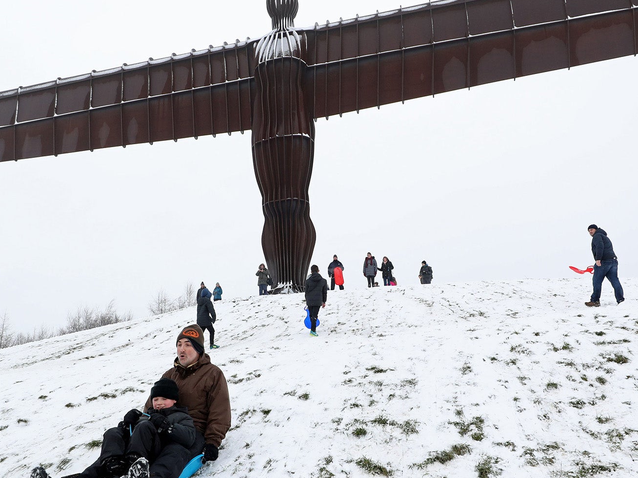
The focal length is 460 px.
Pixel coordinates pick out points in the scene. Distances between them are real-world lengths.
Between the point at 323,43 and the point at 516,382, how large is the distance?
13960mm

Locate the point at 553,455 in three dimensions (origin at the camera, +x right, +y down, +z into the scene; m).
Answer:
(2.26, 2.08, 4.14)

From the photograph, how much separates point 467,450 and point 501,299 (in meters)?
8.72

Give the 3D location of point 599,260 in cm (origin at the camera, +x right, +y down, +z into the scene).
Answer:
(611, 47, 948)

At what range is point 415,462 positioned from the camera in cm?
427

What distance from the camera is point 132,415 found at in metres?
4.21

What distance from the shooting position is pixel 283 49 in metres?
16.2

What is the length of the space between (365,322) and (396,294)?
281 centimetres

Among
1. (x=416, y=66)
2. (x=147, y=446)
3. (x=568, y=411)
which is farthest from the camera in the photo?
(x=416, y=66)

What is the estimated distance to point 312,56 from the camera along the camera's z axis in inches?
645

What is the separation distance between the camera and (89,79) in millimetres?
18011

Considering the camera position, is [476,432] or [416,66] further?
[416,66]

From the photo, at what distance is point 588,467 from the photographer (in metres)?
3.90

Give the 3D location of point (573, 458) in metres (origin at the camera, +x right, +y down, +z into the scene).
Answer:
(2.41, 2.08, 4.05)

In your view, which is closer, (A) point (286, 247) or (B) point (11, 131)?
(A) point (286, 247)

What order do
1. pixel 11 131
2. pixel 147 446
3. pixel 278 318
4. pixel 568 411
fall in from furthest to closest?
pixel 11 131, pixel 278 318, pixel 568 411, pixel 147 446

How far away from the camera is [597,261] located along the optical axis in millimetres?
9531

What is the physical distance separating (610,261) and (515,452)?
6900 mm

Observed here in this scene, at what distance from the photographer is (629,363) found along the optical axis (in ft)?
18.3

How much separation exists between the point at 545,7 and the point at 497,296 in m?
9.32

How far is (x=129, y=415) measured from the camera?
4137 millimetres

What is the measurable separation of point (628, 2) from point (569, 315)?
454 inches

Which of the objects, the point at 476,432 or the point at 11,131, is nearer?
the point at 476,432
